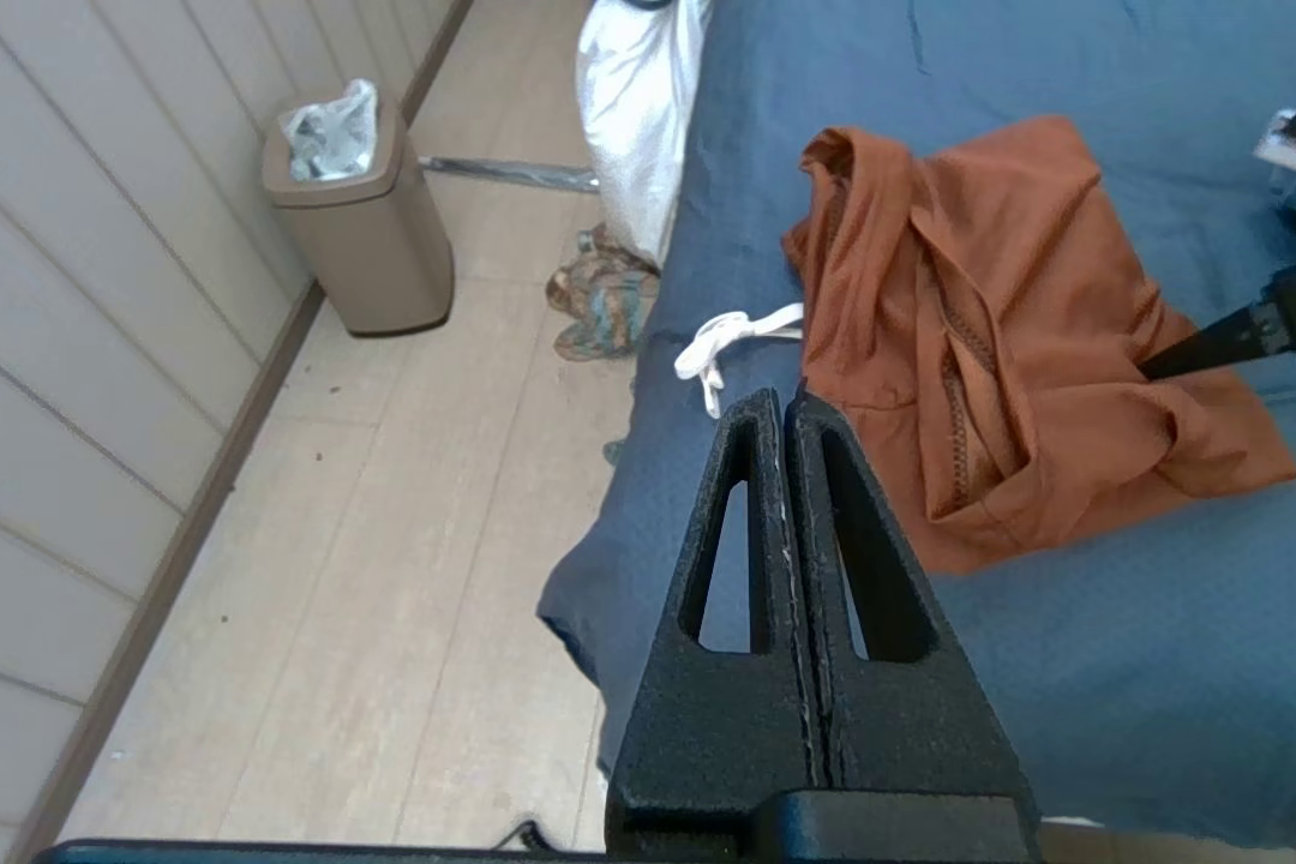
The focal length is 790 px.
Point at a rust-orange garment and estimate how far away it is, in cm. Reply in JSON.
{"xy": [1000, 337], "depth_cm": 37.9}
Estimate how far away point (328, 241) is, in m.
1.099
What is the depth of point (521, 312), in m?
1.285
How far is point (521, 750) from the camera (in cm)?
94.3
